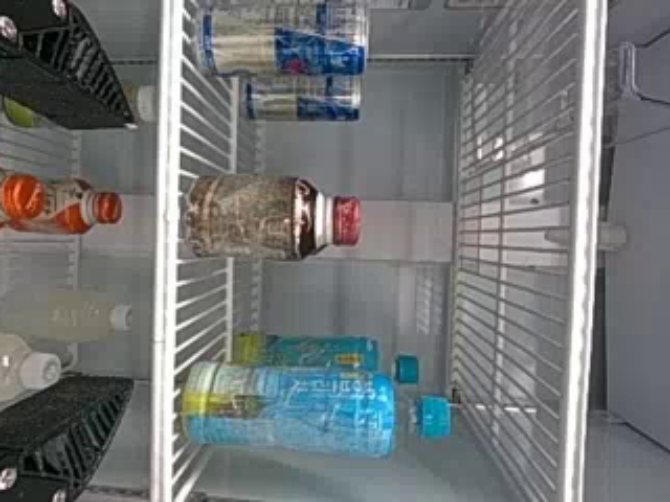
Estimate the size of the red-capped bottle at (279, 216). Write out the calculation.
Actual size ≈ 12.7 cm
Endpoints: (186, 214), (358, 219)
Apparent size = sqrt((358 - 186)^2 + (219 - 214)^2) = 172 px
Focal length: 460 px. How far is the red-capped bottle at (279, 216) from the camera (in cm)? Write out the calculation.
Distance = focal length * actual size / apparent size = 460 * 12.7 / 172 = 34.0 cm
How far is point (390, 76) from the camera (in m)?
0.638
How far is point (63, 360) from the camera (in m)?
0.660
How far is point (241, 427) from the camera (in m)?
0.342
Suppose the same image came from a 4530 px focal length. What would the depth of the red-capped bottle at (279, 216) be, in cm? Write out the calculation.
Distance = focal length * actual size / apparent size = 4530 * 12.7 / 172 = 334.5 cm
